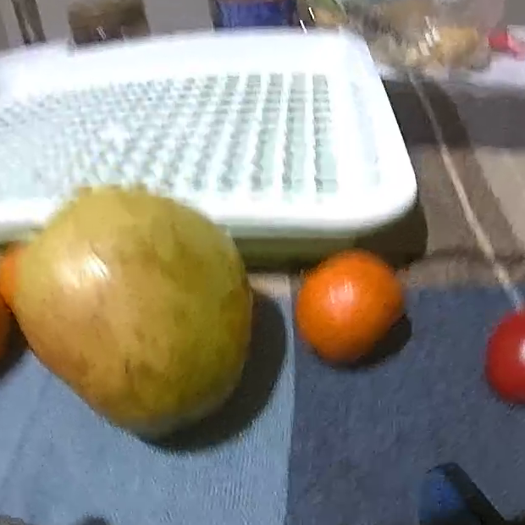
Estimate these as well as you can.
Does the large yellow-green speckled pear-shaped fruit near x=138, y=306 measure wider than 180 mm? True or false? -> false
Which way, right or left, should the large yellow-green speckled pear-shaped fruit near x=138, y=306 be shifted to be centred horizontally in the image? -> right
